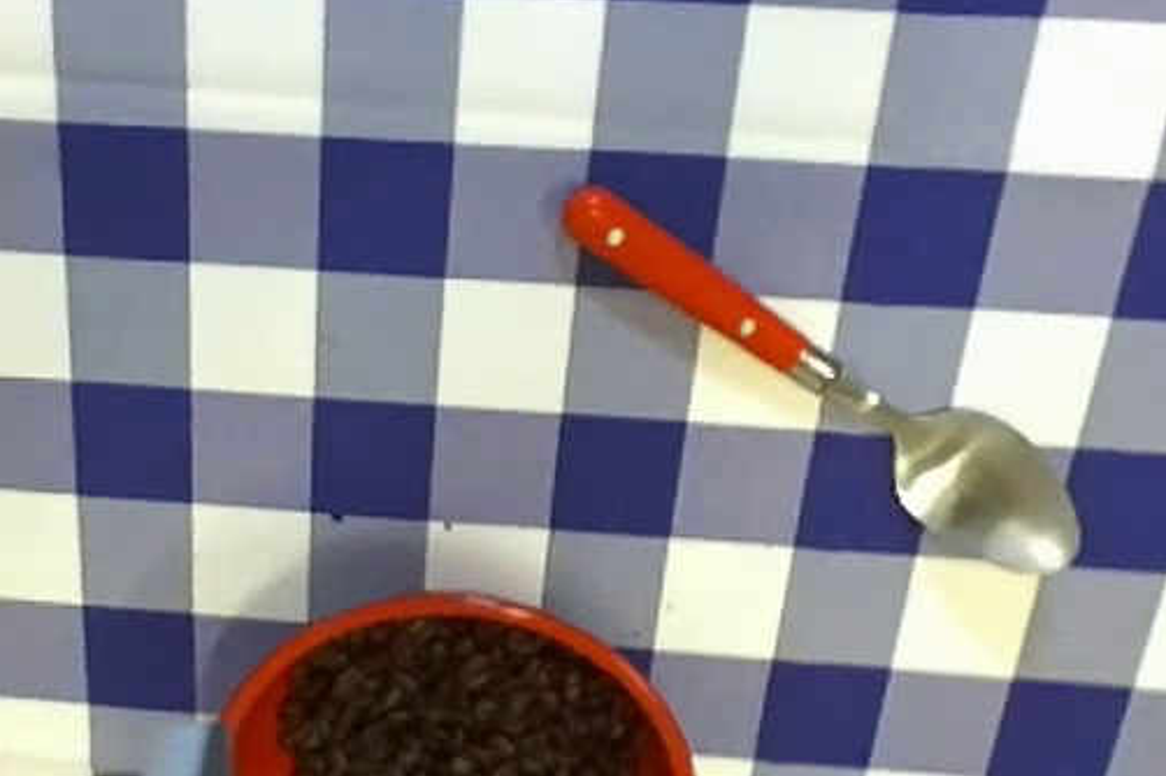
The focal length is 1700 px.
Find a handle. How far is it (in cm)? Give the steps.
Position in the image: (612, 226)
Endpoints: (567, 200), (832, 377)
Size in the image = sqrt((832 - 567)^2 + (377 - 200)^2) = 319 px
Real size ≈ 10.1 cm
Depth = focal length * real size / size in the image = 1700 * 10.1 / 319 = 53.8 cm
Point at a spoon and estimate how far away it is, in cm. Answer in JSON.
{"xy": [983, 493], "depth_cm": 54.6}
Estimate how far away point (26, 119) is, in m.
0.53
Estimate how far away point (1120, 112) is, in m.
0.49
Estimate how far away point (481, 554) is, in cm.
58.5
